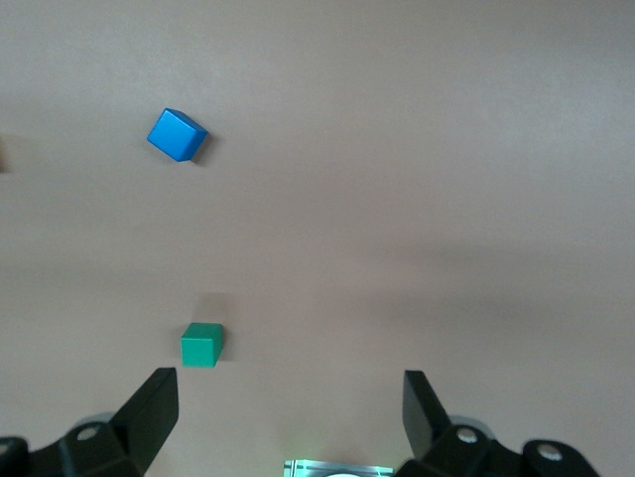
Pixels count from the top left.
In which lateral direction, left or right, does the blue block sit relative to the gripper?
left

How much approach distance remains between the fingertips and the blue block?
13.7 inches

